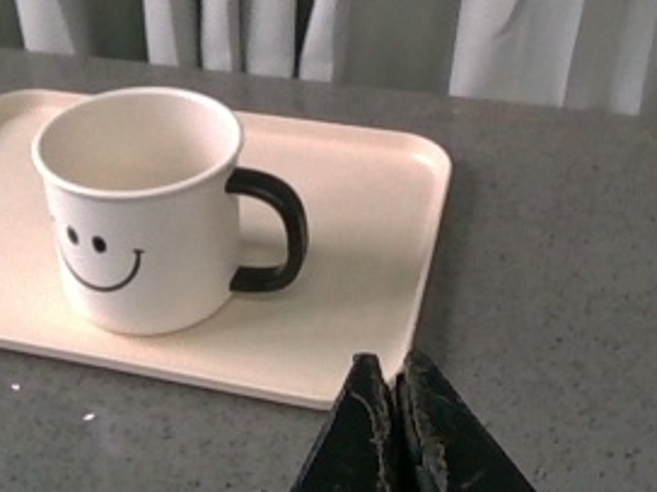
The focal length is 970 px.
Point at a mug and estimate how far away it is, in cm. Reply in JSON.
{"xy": [172, 244], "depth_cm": 42.3}
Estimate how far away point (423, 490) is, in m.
0.08
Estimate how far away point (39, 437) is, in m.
0.41
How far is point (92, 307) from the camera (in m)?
0.45
